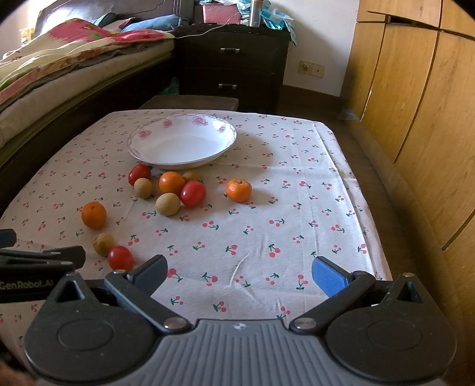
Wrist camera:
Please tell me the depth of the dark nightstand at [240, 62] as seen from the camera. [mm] 929 mm
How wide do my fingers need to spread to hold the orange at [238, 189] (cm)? 3.2 cm
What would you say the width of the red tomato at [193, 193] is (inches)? 1.2 in
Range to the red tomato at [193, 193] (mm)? 266 mm
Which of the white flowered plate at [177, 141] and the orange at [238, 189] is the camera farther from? the white flowered plate
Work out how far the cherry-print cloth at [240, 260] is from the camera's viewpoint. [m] 0.228 m
